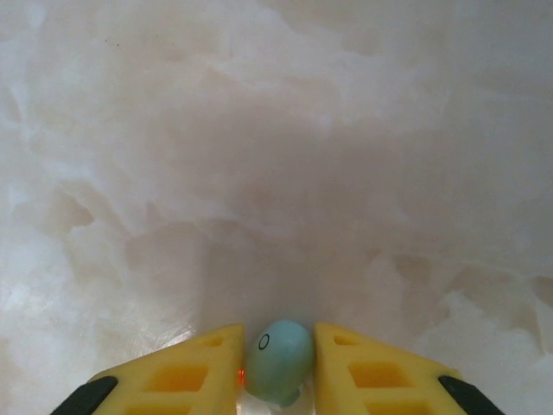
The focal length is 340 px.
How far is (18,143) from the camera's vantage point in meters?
0.097

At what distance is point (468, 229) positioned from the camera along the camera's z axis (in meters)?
0.090

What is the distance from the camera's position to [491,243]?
90mm

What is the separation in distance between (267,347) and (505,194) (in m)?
0.073

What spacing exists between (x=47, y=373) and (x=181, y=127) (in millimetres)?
84

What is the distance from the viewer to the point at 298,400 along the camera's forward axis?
0.095 meters

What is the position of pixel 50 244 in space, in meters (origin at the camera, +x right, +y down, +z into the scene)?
(-0.066, 0.010, 0.098)

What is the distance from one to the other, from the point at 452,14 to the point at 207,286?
9.7 cm

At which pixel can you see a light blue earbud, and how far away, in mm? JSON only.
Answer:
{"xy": [283, 358], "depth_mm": 82}

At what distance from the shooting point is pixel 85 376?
100mm

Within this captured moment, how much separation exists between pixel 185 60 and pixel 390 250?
76 mm

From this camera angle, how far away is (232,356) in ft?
0.240

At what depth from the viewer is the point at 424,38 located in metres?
0.087

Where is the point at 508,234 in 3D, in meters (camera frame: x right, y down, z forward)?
(0.061, 0.006, 0.089)

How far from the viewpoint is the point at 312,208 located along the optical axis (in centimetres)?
9.2
